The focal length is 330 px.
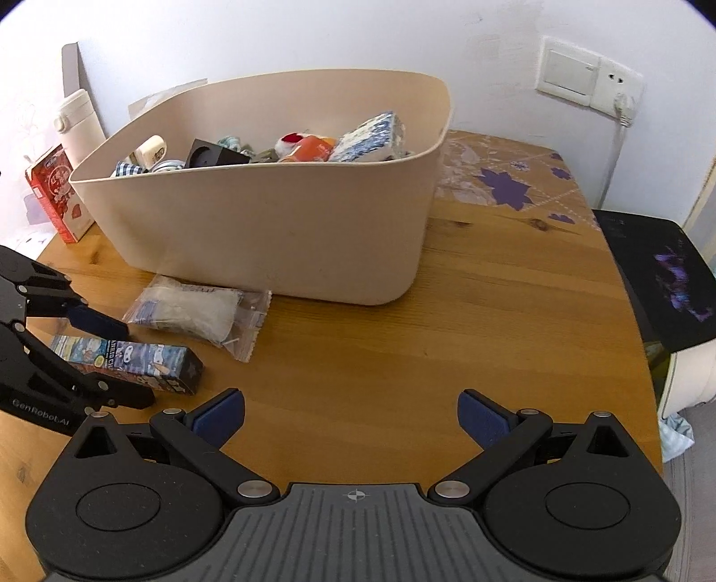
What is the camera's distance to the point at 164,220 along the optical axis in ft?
0.595

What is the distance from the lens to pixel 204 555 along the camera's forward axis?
3.7cm

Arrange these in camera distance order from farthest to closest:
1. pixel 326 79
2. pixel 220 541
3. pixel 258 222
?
pixel 326 79
pixel 258 222
pixel 220 541

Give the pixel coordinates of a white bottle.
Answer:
(81, 126)

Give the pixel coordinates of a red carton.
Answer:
[56,197]

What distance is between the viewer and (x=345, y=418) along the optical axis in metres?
0.181

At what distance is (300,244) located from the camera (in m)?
0.182

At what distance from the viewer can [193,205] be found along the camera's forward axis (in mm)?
166

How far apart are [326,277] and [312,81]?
0.706 feet

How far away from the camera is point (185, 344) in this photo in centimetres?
21.2

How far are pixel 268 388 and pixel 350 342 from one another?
59mm

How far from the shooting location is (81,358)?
17.4cm

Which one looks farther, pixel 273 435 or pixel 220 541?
pixel 273 435

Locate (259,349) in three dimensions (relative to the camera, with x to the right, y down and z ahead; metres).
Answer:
(-0.067, 0.024, 0.206)

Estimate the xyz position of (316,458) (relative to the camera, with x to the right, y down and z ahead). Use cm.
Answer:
(-2.6, 7.9, 16.8)

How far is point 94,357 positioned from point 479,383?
0.261 m

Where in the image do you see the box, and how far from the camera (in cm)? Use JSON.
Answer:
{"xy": [130, 361], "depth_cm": 17.6}

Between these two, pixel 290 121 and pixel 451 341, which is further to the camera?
pixel 290 121

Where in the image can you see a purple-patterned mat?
(506,184)

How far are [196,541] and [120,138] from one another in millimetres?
356

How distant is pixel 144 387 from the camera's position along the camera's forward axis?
0.595 feet

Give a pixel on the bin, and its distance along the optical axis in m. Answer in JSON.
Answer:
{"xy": [278, 233], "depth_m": 0.177}
